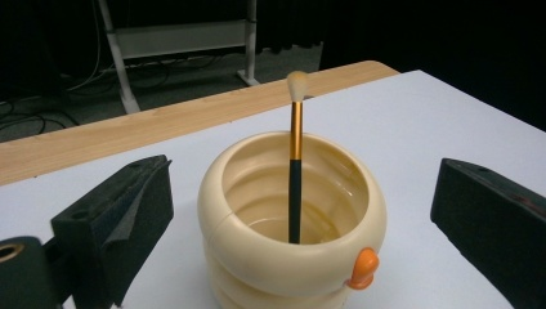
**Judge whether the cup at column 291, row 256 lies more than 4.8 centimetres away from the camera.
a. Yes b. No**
a

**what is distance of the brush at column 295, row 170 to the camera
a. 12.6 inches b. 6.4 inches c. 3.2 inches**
b

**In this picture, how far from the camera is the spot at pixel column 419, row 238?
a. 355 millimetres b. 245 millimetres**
b

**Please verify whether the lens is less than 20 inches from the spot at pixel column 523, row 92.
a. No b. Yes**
a

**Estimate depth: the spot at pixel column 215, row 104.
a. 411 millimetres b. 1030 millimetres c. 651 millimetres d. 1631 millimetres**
a

